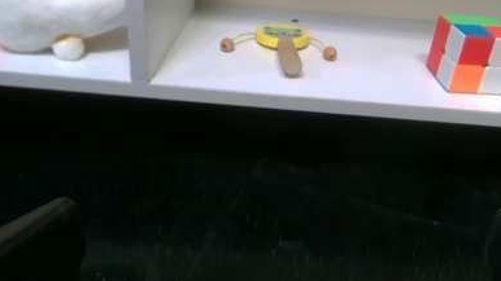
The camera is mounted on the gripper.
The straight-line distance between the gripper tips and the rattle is 31 centimeters.
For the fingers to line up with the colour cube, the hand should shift 14 centimeters to the right.
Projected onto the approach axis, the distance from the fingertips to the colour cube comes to 22 centimeters.
